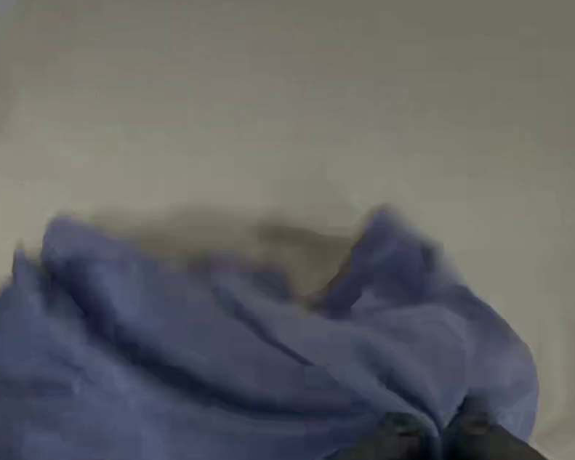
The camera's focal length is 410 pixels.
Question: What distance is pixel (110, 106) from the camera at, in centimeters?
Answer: 41.7 centimeters

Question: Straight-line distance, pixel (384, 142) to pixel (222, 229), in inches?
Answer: 5.9 inches

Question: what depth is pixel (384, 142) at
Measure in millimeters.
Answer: 337 millimeters

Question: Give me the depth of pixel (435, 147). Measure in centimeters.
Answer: 32.7 centimeters

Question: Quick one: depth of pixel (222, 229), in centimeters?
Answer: 31.3 centimeters

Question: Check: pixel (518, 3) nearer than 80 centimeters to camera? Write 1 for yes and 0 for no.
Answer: 1

